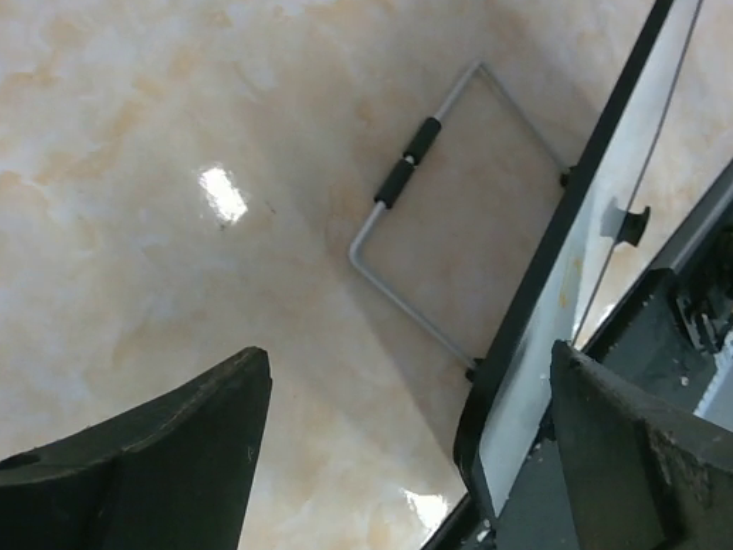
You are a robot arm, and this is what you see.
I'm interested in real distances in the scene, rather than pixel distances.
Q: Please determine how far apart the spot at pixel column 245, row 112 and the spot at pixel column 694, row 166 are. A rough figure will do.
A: Approximately 40 cm
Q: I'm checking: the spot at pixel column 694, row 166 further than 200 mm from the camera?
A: Yes
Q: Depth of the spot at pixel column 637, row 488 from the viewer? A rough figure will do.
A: Approximately 9 cm
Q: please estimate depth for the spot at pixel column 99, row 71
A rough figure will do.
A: Approximately 22 cm
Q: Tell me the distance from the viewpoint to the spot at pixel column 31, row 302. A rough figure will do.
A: Approximately 20 cm
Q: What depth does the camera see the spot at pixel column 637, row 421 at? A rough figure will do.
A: Approximately 9 cm
